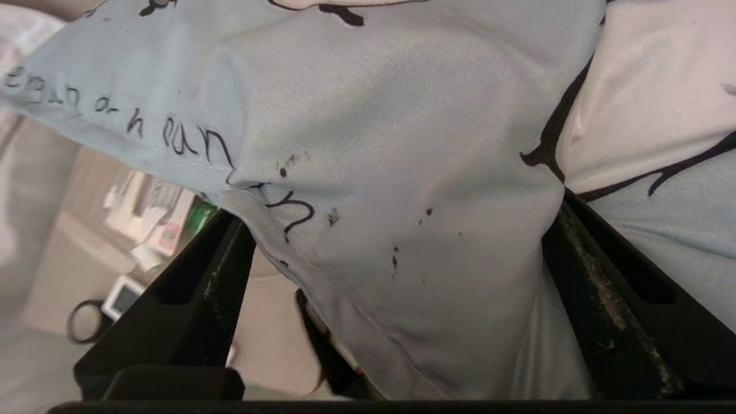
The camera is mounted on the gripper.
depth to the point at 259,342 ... 0.39 metres
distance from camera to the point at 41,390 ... 0.60 metres
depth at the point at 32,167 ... 0.55 metres
